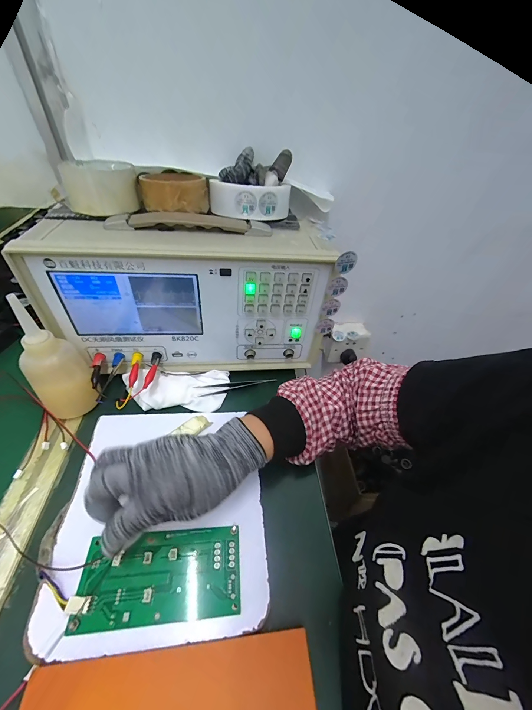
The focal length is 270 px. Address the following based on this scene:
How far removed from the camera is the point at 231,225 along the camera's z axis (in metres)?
0.341

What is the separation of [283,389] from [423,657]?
0.241 metres

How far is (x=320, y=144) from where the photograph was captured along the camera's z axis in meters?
0.337

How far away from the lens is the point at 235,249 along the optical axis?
1.023ft

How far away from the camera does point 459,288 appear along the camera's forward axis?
1.783 ft

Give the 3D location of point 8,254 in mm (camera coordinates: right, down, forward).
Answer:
(-254, -99, 271)

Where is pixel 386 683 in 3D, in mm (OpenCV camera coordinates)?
(79, 216, 181)

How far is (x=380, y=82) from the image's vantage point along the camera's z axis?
17.6 centimetres

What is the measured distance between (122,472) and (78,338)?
223mm

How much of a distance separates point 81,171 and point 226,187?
15.8cm

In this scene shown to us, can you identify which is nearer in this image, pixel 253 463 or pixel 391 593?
pixel 391 593

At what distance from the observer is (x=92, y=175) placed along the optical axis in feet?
0.982

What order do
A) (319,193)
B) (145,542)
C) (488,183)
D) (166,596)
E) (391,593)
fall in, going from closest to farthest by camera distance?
(391,593) → (166,596) → (145,542) → (488,183) → (319,193)

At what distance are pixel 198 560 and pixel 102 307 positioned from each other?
29.2 cm

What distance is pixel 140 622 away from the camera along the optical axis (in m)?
0.222

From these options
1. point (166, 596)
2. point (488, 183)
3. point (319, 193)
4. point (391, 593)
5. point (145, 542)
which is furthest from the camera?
point (319, 193)

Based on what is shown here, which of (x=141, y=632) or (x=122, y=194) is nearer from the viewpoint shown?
(x=141, y=632)

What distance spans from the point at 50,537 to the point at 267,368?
30.3 centimetres

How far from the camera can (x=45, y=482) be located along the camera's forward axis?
0.994 ft

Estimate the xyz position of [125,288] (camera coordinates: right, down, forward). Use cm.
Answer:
(-16.3, -7.7, 31.9)

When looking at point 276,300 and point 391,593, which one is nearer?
point 391,593

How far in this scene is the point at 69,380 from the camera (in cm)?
32.7
